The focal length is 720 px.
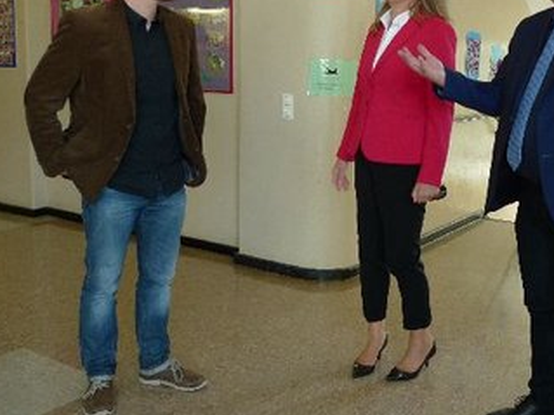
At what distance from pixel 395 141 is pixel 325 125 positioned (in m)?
1.50

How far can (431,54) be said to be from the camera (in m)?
2.22

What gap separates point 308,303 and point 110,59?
179 cm

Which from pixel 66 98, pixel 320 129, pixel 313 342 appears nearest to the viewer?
pixel 66 98

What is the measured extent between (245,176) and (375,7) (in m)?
1.23

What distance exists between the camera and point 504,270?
4.21 meters

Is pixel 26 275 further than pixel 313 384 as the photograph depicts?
Yes

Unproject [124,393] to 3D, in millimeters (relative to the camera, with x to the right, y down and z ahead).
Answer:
(-544, 669, 2717)

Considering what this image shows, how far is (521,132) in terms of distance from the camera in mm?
1996

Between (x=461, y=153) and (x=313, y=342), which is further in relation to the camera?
(x=461, y=153)

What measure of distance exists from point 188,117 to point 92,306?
0.71m

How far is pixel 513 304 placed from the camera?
3585mm

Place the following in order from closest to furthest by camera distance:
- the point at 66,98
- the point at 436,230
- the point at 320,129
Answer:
the point at 66,98 → the point at 320,129 → the point at 436,230

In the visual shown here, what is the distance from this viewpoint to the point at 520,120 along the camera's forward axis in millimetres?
2005

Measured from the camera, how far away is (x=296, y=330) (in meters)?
3.28

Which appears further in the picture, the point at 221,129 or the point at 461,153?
the point at 461,153

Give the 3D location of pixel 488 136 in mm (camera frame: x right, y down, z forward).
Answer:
(1760, -590, 5777)

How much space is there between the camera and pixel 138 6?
7.70 ft

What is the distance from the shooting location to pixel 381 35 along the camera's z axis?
248cm

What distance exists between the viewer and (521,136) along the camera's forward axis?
1.99 m

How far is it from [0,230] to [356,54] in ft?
9.31

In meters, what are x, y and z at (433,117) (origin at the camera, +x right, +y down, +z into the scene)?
(0.53, -0.31, 2.38)

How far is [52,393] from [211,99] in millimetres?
2218
